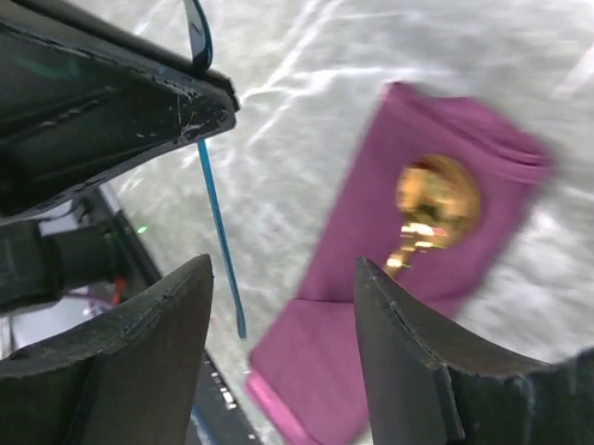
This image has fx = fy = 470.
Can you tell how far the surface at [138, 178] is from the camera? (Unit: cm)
46.2 cm

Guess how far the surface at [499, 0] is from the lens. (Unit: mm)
205 mm

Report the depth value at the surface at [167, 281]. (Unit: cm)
12.2 cm

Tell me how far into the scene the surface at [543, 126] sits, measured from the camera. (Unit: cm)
20.2 cm

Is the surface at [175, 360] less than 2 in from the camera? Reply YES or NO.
NO

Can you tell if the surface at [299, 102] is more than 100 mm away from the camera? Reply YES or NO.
YES

